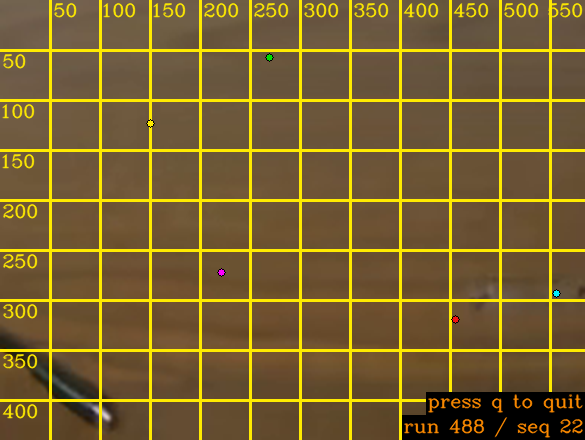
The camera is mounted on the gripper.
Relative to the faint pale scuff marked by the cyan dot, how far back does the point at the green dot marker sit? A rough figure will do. 6 inches
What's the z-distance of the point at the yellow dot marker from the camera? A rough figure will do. 18 inches
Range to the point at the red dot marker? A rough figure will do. 14 inches
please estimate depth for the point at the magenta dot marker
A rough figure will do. 15 inches
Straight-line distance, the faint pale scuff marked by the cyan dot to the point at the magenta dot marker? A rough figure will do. 5 inches
